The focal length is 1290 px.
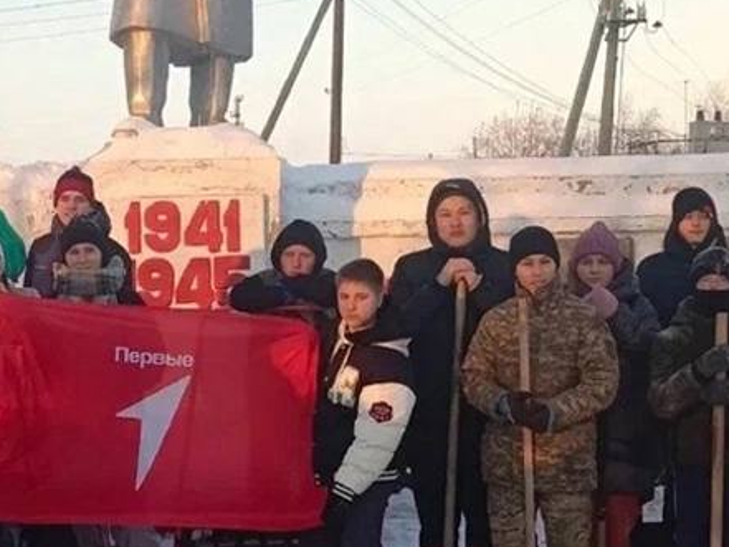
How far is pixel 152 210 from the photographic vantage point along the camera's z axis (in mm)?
9483

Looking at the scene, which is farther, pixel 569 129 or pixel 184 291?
pixel 569 129

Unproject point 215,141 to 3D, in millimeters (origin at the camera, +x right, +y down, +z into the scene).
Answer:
(-1111, -987, 9595)

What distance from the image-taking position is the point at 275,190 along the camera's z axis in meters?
9.62

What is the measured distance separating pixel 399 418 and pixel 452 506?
1.97 feet

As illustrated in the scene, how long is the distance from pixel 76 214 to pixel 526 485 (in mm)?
2614

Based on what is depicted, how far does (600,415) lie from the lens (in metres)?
5.39

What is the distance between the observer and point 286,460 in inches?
202

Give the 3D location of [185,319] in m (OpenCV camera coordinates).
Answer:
(-0.73, 0.19, 5.25)

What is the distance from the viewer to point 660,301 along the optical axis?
19.7ft

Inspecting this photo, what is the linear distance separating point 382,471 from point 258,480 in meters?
0.54

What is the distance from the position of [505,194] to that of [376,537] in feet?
17.7

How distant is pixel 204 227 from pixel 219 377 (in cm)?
437

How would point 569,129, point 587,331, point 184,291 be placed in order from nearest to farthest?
point 587,331 < point 184,291 < point 569,129

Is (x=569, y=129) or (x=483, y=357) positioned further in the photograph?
(x=569, y=129)

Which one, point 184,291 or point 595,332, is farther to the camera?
point 184,291

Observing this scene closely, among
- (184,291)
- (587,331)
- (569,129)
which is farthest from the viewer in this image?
(569,129)

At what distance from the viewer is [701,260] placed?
5.25m

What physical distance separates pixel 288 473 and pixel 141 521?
2.03 feet

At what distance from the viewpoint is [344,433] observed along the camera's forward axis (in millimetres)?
5006

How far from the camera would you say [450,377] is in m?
5.35

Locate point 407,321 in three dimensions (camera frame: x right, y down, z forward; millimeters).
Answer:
(169, 193, 5189)

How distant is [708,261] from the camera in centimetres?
523
